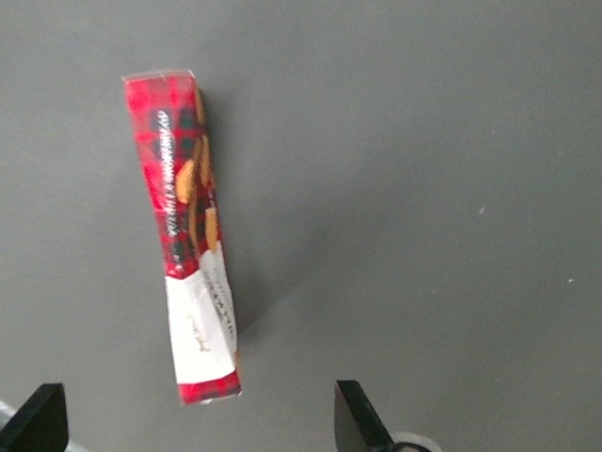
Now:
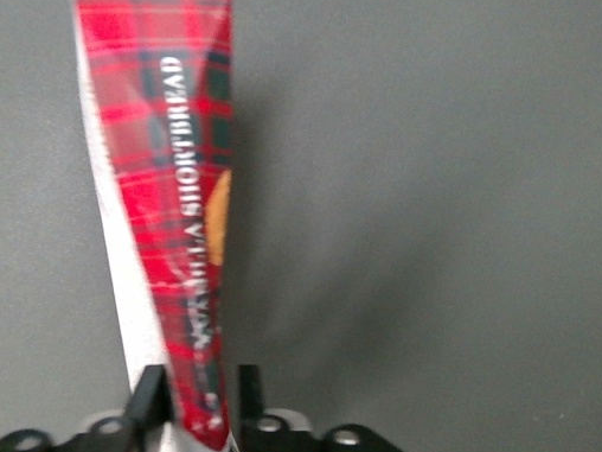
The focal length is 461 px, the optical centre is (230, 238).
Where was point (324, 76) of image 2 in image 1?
[290, 90]
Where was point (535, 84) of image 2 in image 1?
[415, 94]
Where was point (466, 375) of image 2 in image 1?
[376, 268]
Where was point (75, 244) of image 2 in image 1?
[143, 193]
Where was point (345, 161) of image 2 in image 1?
[303, 141]
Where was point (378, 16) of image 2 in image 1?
[322, 53]
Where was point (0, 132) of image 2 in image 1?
[97, 126]
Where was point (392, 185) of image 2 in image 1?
[331, 155]
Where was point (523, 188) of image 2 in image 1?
[408, 155]
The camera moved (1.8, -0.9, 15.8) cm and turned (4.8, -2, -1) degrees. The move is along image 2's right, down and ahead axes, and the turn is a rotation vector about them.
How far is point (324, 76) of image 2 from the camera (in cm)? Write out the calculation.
In image 1: (290, 90)
Lens distortion: small
Without the rotation = (290, 90) rotated by (-4.8, 2, 1) degrees = (307, 132)
Disparity in y = 132 - 76 = 56 px
Pixels from centre = 132 - 238 = -106 px
Depth = (focal length * move down - pixels from centre * move ahead) / disparity = (461 * (-0.9) - (-106) * 15.8) / 56 = (-414.9 - (-1674.8)) / 56 = 1259.9 / 56 = 22.5 cm
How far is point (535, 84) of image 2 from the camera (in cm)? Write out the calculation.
In image 1: (415, 94)
Lens distortion: small
Without the rotation = (415, 94) rotated by (-4.8, 2, 1) degrees = (432, 137)
Disparity in x = 432 - 535 = -103 px
Pixels from centre = 432 - 230 = 202 px
Depth = (focal length * move right - pixels from centre * move ahead) / disparity = (461 * 1.8 - 202 * 15.8) / (-103) = (829.8 - 3191.6) / (-103) = -2361.8 / (-103) = 22.9 cm
